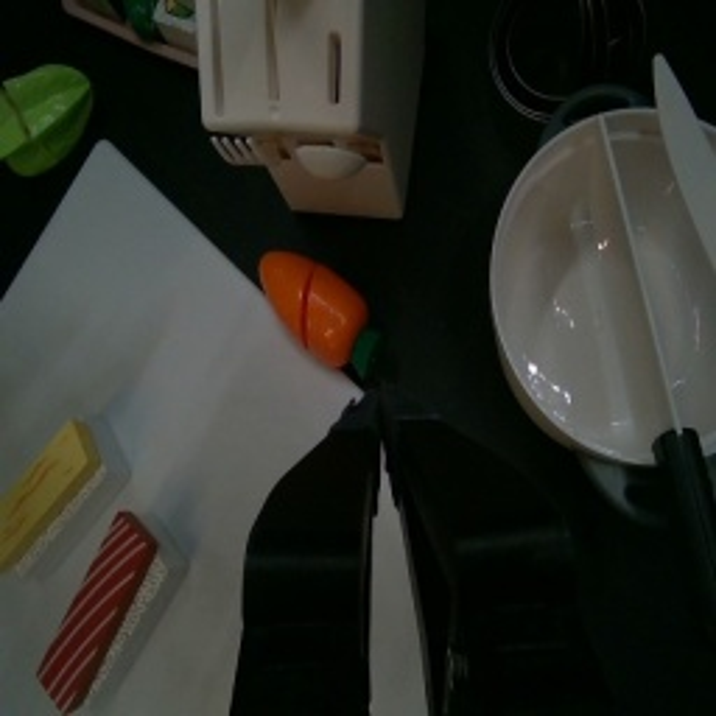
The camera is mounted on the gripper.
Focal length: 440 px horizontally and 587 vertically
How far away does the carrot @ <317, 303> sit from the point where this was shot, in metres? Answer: 0.237 metres
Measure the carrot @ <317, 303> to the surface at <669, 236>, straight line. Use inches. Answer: 6.9 inches
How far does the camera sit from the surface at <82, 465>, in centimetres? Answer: 25.0 centimetres
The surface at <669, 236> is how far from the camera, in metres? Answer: 0.209 metres
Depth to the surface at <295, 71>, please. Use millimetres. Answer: 169 millimetres
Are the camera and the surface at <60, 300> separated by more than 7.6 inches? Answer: Yes
